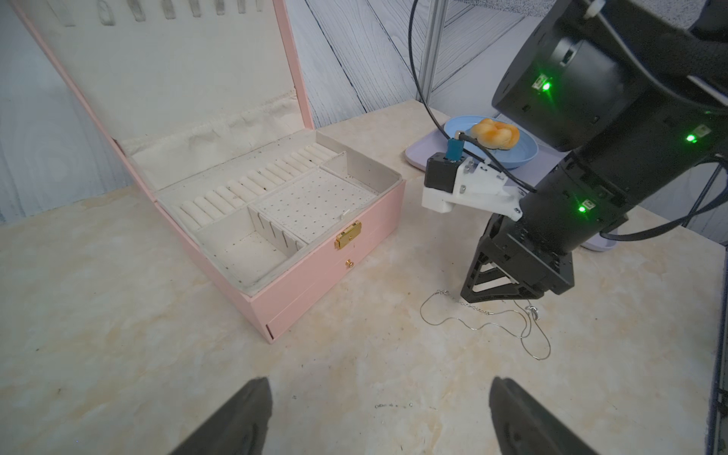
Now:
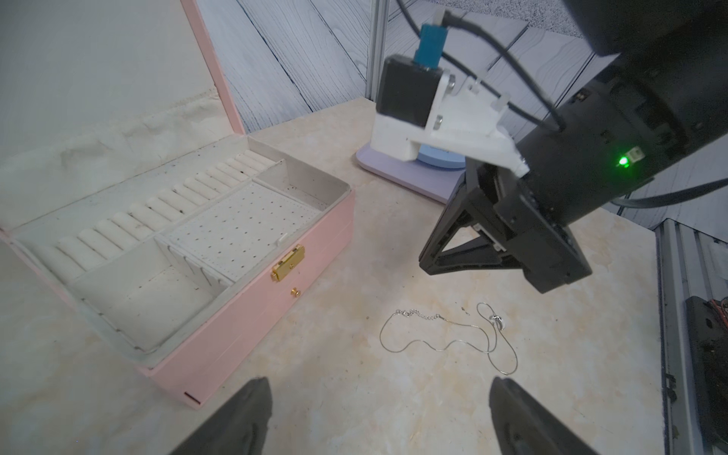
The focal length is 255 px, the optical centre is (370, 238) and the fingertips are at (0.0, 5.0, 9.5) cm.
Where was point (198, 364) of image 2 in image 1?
[277, 304]
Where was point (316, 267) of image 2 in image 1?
[368, 244]
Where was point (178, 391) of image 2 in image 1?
[262, 323]
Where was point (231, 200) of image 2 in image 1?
[303, 182]
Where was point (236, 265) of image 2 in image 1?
[308, 231]
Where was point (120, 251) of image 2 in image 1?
[222, 214]
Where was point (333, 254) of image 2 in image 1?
[381, 237]
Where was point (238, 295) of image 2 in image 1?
[310, 254]
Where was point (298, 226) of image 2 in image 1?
[357, 205]
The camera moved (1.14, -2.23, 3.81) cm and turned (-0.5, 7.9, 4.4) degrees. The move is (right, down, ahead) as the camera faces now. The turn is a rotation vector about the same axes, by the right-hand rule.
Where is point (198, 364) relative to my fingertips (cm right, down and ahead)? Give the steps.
Match in image 1: (277, 304)
Lens distortion: small
Corrected for the turn = (277, 304) rotated by (0.5, -7.9, -4.4) degrees = (241, 314)
Shift in y = 314 − 364 = -50 px
Pixels from centre = 314 − 238 = 76 px
Depth = (focal length × move down − pixels from centre × move ahead) / shift = (255 × (-2.23) − 76 × 3.81) / (-50) = (-568.65 − 289.56) / (-50) = -858.21 / (-50) = 17.2 cm
Right of the camera ≈ -11.7 cm
Down from the camera ≈ 7.9 cm
From the fingertips = (right, down, depth) − fingertips = (-11.7, 7.9, 17.2) − (0.0, 5.0, 9.5) = (-11.7, 2.9, 7.7) cm
Would closing now pinch that exact spot? no
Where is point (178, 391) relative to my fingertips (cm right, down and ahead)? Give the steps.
Match in image 1: (262, 323)
Lens distortion: small
Corrected for the turn = (262, 323) rotated by (0.5, -7.9, -4.4) degrees = (226, 336)
Shift in y = 336 − 391 = -55 px
Pixels from centre = 336 − 238 = 98 px
Depth = (focal length × move down − pixels from centre × move ahead) / shift = (255 × (-2.23) − 98 × 3.81) / (-55) = (-568.65 − 373.38) / (-55) = -942.03 / (-55) = 17.1 cm
Right of the camera ≈ -13.1 cm
Down from the camera ≈ 9.6 cm
From the fingertips = (right, down, depth) − fingertips = (-13.1, 9.6, 17.1) − (0.0, 5.0, 9.5) = (-13.1, 4.6, 7.6) cm
Would closing now pinch that exact spot? no
